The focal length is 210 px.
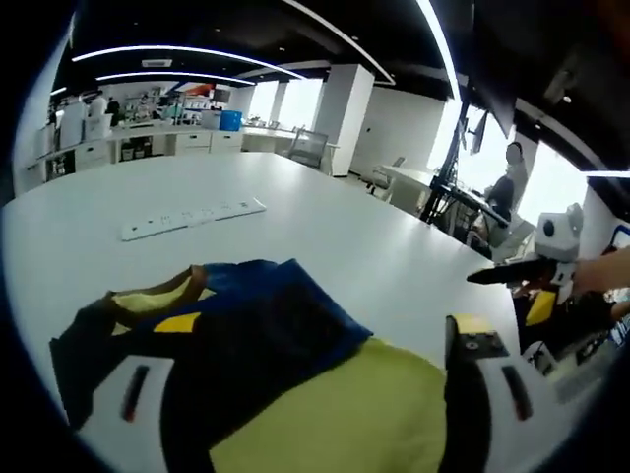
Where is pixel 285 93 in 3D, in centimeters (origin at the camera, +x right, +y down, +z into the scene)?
(-110.3, -404.8, 504.9)

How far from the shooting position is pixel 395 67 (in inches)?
122.06

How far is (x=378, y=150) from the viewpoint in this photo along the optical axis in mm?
4599

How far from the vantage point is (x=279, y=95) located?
5175 mm

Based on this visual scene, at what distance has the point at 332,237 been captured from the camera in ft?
1.268

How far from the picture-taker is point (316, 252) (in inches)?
13.00

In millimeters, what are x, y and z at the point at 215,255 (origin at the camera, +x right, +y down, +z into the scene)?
(-150, 34, 258)

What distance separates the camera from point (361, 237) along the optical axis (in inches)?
16.43

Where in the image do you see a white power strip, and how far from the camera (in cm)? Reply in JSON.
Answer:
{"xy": [191, 219], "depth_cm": 31.3}

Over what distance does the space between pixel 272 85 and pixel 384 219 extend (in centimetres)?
674.0

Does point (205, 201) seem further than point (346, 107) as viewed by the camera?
No

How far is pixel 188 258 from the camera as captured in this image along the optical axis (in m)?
0.236

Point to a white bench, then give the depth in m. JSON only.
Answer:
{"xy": [335, 236], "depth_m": 0.393}

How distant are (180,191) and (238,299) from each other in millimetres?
356

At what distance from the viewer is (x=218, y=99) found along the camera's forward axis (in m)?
3.800

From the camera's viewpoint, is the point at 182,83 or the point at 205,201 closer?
the point at 205,201

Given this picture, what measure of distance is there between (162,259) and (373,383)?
0.949ft

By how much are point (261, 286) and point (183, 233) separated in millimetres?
172

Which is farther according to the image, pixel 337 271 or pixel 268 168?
pixel 268 168
